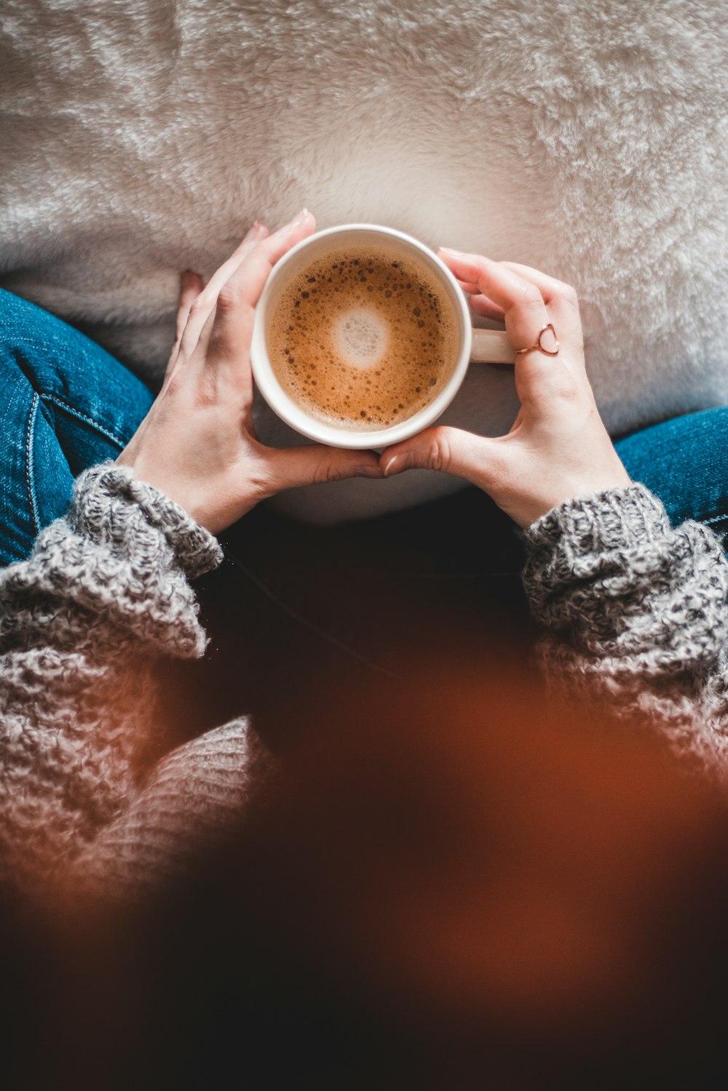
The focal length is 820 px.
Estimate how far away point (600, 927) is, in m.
0.390
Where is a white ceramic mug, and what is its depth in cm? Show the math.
Position in the image: (396, 246)
Edges: (255, 329), (509, 344)
Size in pixels = sqrt((509 - 255)**2 + (344 - 329)**2) = 254 px
Physical size ~ 10.9 cm
Depth = focal length * physical size / size in pixels = 820 * 10.9 / 254 = 35.2 cm
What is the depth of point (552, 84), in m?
0.381
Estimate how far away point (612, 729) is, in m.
0.355
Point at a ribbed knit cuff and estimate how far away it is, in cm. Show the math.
Position in the image: (124, 510)
Edges: (74, 484), (222, 558)
Size in pixels = sqrt((222 - 74)**2 + (558 - 484)**2) = 165 px
Physical size ~ 7.1 cm
Depth = focal length * physical size / size in pixels = 820 * 7.1 / 165 = 35.3 cm
